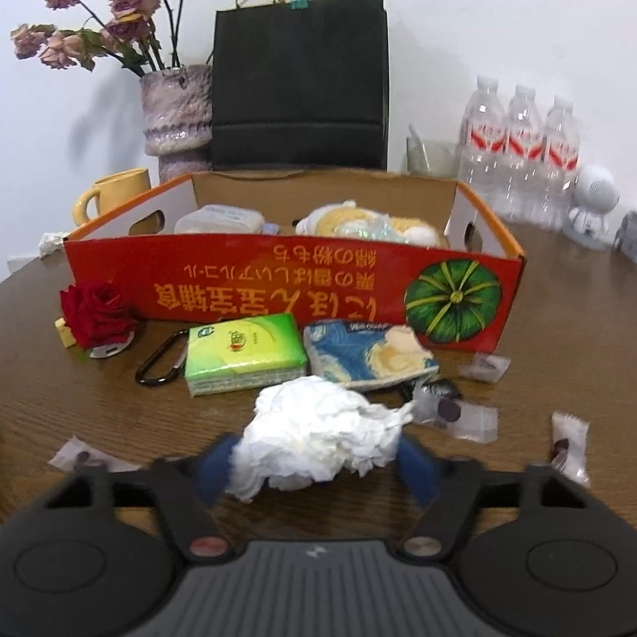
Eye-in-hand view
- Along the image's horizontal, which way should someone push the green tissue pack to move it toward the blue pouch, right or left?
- Right
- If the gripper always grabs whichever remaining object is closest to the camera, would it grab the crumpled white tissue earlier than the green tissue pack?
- Yes
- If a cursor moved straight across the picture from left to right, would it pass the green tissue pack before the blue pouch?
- Yes
